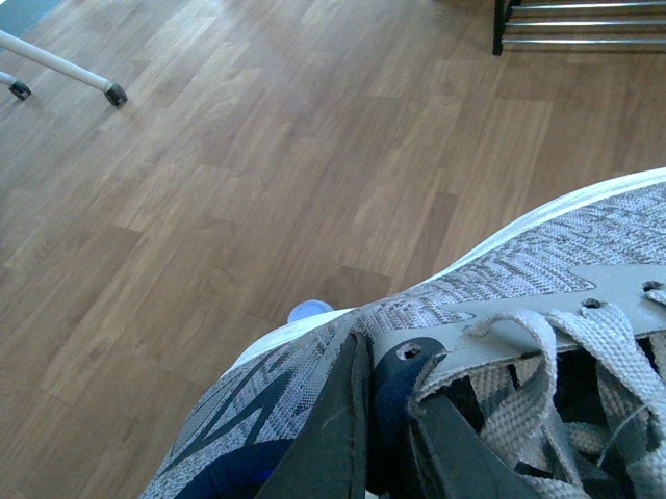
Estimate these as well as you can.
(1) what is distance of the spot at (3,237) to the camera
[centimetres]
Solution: Roughly 103.5 centimetres.
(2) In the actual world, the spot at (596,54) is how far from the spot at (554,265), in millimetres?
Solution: About 884 millimetres.
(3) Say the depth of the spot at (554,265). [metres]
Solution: 0.112 metres, roughly.
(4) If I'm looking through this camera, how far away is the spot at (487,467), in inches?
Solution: Around 2.2 inches.
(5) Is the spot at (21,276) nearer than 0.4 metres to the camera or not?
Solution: No
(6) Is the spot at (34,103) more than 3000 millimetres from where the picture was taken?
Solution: No
